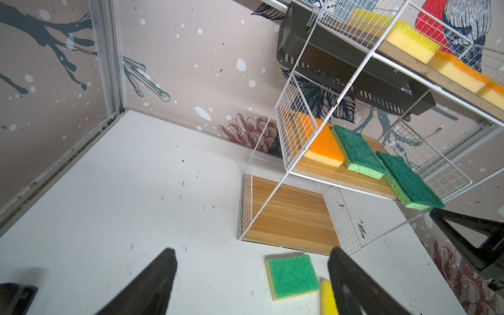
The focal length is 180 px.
The arm brings its fingertips to the yellow sponge at <328, 303> by translating the gripper 6.6 inches to the right, 13.8 inches down and 5.5 inches forward.
With respect to the gripper tips, the lateral displacement of the hidden dark green sponge at <361, 162> is 7.8 inches to the right.
The axial distance from the jaws to the hidden dark green sponge at <361, 162> is 8.3 inches.
